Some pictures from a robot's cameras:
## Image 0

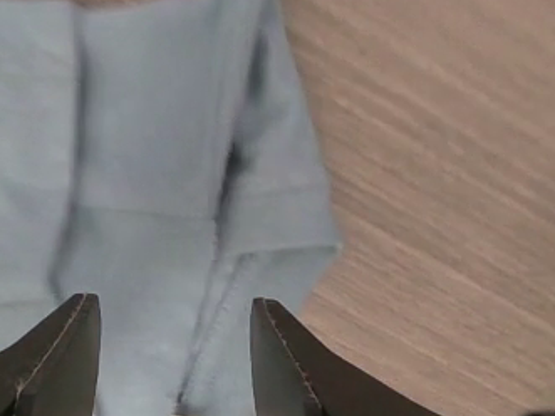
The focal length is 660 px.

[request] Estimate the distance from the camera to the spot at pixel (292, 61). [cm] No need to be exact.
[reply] 24
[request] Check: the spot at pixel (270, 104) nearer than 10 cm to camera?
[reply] no
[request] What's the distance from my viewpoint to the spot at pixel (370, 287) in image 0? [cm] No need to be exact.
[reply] 25
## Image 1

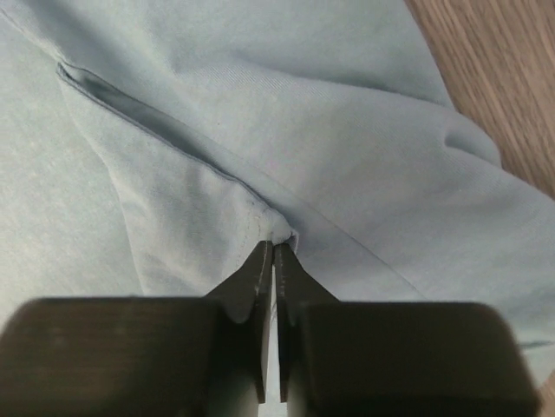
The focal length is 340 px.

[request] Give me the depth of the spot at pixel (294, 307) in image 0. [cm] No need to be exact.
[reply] 24
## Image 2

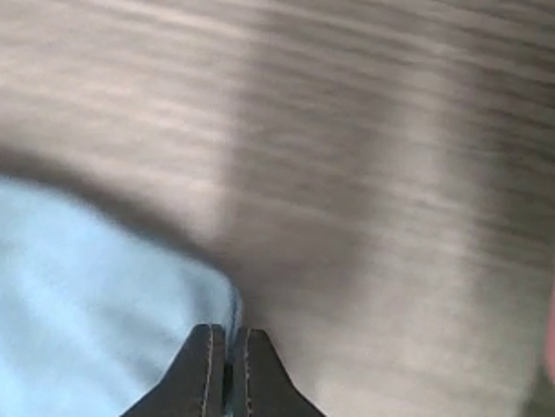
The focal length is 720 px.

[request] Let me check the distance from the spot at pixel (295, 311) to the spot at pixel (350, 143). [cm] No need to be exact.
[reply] 4
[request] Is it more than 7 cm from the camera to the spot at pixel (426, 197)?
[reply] yes
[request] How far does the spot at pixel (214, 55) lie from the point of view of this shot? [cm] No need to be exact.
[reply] 15
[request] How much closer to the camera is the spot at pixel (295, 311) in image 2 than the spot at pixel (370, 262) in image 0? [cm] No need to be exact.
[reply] 9
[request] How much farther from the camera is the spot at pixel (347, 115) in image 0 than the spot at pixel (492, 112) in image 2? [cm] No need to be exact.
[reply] 9
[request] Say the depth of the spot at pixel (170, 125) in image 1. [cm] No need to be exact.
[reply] 14
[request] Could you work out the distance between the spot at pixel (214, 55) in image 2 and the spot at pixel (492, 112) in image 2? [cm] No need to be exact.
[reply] 6
